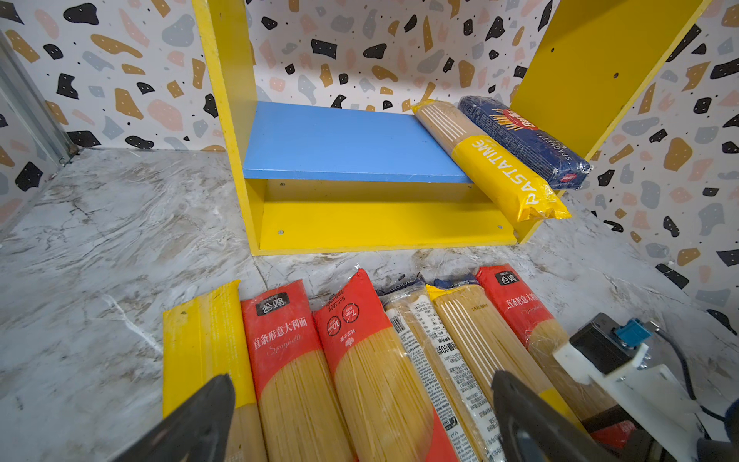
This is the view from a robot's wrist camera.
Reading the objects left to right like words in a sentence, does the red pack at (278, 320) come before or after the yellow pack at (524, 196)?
Before
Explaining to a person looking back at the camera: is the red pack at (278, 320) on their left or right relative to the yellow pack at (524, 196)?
Right
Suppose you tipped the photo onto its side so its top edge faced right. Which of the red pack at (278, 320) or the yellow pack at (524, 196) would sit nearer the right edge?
The yellow pack
